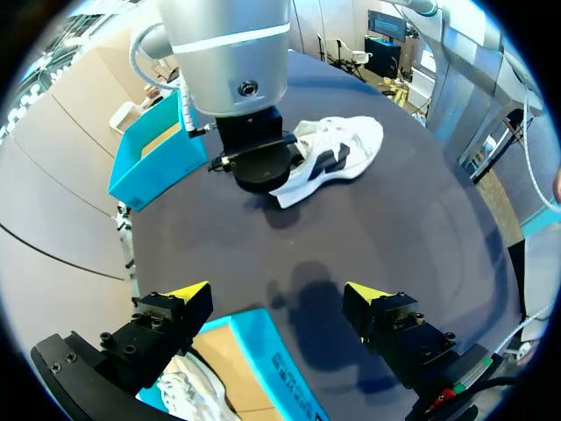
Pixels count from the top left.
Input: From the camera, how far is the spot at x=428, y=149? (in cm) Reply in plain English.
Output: The spot at x=428, y=149 lies at roughly 37.0 cm from the camera.
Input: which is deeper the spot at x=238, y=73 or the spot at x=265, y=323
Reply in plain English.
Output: Of the spot at x=238, y=73 and the spot at x=265, y=323, the more remote from the camera is the spot at x=265, y=323.
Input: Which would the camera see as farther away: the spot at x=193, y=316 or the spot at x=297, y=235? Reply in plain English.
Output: Comparing how far the spot at x=193, y=316 and the spot at x=297, y=235 are from the camera, the farther is the spot at x=297, y=235.
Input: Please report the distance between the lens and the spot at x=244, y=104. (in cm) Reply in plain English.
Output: The distance between the lens and the spot at x=244, y=104 is 13.1 cm.
